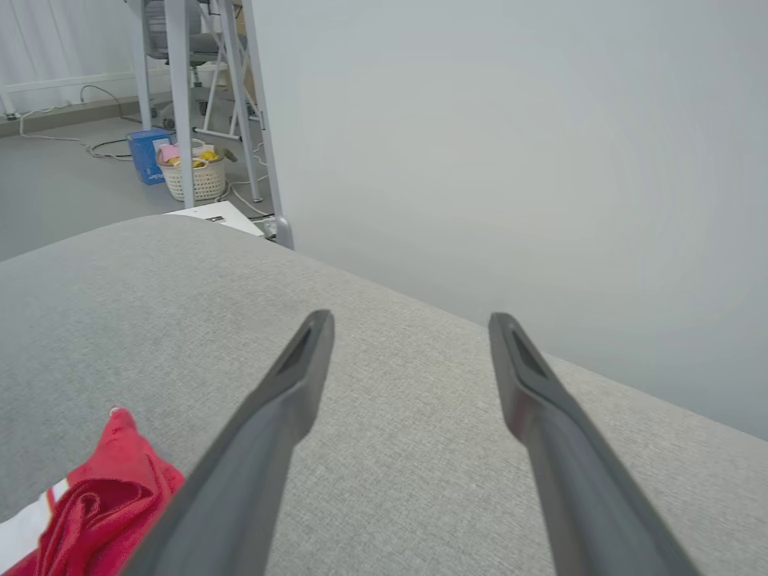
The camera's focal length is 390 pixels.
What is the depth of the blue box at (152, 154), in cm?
161.2
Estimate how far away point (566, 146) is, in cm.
44.7
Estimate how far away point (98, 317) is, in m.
0.38
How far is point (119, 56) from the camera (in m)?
2.42
